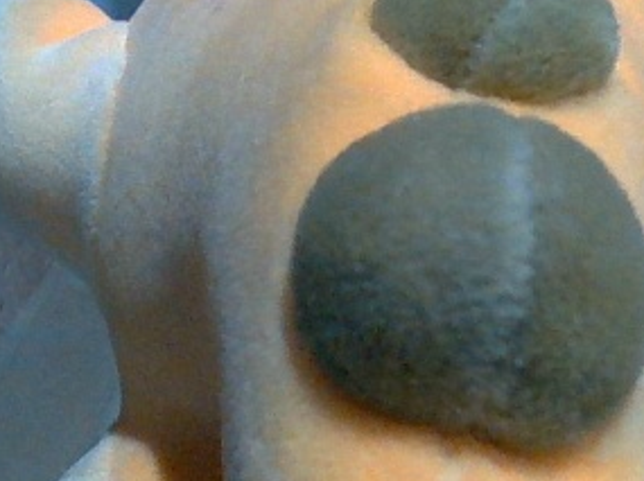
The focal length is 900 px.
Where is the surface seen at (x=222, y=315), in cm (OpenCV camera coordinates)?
(-0.8, 0.6, 7.0)

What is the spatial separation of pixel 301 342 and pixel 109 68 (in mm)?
74

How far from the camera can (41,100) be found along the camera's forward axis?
0.417ft

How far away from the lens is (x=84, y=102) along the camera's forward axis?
122 millimetres

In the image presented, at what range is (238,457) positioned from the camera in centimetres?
6.6

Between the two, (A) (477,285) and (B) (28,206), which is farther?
(B) (28,206)

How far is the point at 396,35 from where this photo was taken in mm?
70

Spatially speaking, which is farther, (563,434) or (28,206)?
(28,206)

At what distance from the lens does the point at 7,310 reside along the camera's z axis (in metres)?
1.02

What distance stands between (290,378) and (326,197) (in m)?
0.01

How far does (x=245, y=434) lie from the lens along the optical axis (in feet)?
0.21

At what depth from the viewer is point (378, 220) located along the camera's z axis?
2.31 inches

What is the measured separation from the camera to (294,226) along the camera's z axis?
64mm

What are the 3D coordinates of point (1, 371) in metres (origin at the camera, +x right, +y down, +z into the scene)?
(-0.342, 0.140, 0.951)

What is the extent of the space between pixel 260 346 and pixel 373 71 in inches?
0.88

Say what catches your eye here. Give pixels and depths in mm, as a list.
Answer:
- plush toy (475,276): 56 mm
